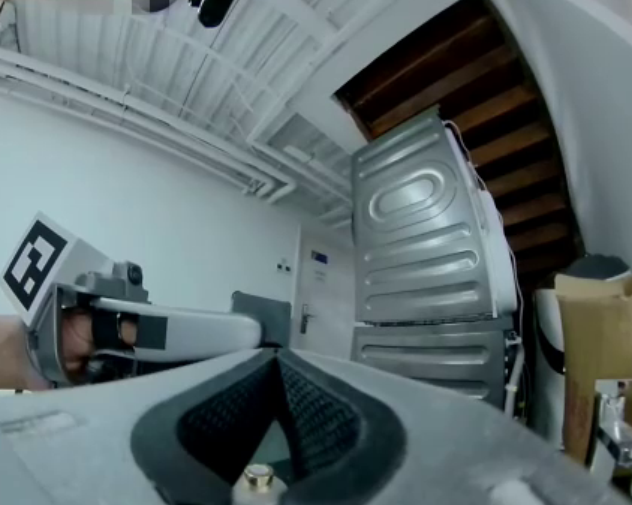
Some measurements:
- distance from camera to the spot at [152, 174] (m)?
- About 1.664 metres
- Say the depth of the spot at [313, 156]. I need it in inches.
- About 78.4 inches
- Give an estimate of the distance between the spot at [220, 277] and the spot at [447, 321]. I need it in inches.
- About 72.4 inches
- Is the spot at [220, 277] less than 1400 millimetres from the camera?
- No
